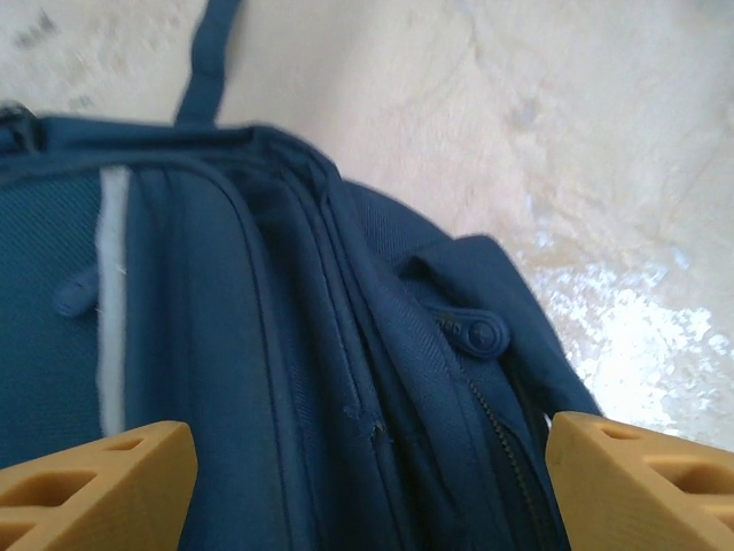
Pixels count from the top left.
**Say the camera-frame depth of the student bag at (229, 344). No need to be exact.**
0.14 metres.

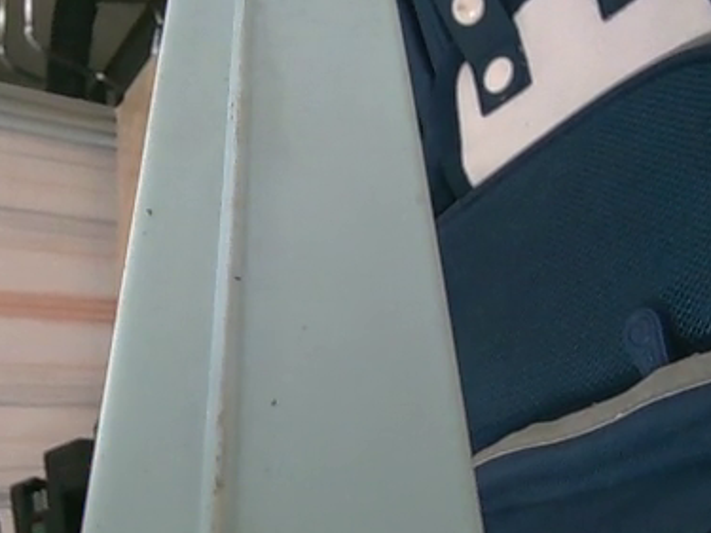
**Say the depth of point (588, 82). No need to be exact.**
0.28 metres.

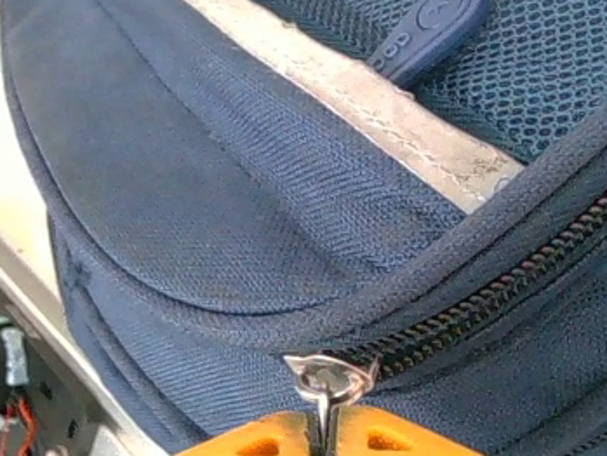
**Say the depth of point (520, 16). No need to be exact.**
0.10 metres.

